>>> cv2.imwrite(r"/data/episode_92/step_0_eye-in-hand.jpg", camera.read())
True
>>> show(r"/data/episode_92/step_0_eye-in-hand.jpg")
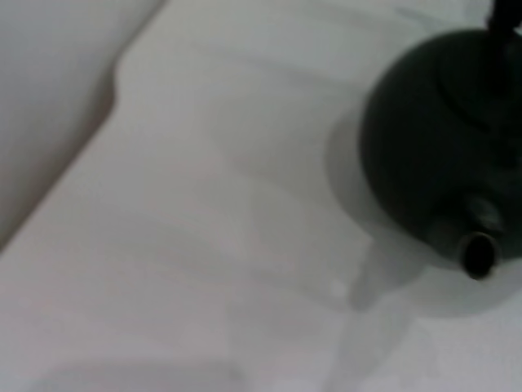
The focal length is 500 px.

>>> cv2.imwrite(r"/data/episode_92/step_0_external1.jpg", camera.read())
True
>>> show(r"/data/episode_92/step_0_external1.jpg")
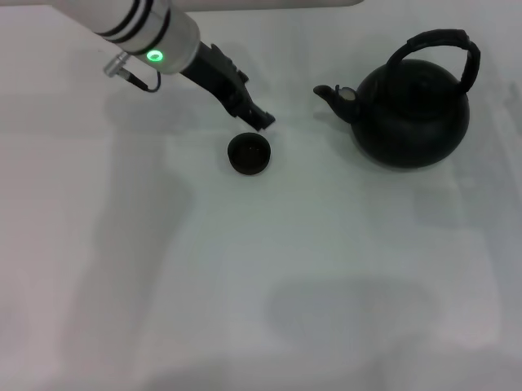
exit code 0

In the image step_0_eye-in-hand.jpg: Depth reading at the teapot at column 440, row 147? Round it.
about 9 inches

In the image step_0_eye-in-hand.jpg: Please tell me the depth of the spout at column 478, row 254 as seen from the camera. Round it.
about 8 inches

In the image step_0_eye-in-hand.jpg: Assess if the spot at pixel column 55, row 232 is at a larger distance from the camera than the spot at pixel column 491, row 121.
yep

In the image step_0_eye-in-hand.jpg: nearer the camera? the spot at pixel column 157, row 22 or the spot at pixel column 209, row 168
the spot at pixel column 209, row 168

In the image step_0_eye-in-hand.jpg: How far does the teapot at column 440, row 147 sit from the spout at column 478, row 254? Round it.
about 2 inches

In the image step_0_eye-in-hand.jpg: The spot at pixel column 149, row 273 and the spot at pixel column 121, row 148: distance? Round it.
about 4 inches

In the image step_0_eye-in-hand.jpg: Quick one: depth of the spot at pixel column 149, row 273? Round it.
about 11 inches

